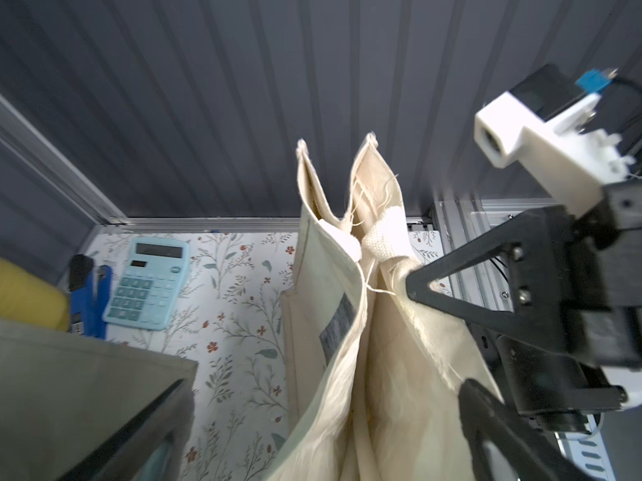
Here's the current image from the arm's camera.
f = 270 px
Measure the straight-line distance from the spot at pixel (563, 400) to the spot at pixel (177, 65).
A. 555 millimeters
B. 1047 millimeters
A. 555 millimeters
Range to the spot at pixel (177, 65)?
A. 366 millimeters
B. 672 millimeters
A. 366 millimeters
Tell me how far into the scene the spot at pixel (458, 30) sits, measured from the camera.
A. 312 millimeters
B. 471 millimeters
A. 312 millimeters
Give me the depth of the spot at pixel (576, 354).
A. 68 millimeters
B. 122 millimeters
B. 122 millimeters
